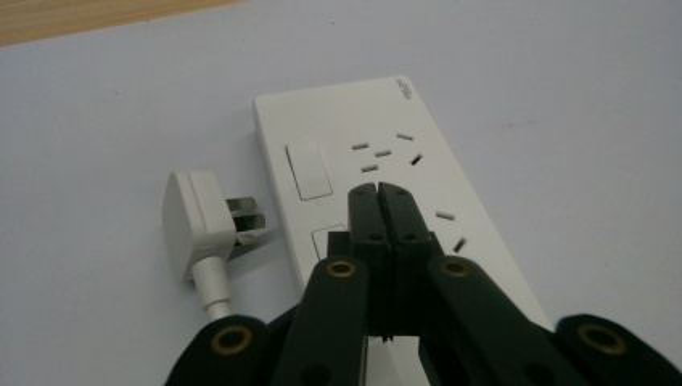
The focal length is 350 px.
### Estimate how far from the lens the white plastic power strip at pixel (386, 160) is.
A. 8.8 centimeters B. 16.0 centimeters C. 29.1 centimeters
B

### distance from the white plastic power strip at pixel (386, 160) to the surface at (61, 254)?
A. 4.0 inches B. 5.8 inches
B

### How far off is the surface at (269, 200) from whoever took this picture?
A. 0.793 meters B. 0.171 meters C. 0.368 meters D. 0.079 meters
B

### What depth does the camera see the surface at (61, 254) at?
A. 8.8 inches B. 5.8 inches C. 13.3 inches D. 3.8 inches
B

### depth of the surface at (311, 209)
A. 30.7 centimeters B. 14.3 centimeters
B

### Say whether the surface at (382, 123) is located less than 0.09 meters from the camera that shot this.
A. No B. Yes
A

